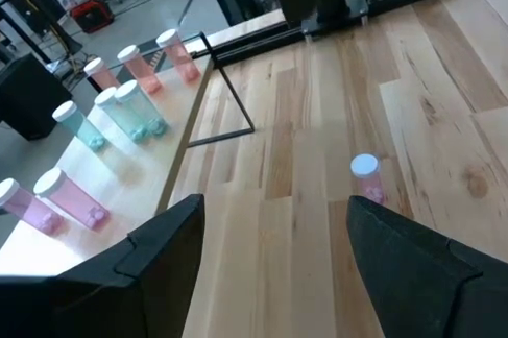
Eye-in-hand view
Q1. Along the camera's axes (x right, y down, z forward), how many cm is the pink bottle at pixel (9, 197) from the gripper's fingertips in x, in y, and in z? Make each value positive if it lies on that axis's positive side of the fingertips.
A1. (-22.5, 2.1, 18.7)

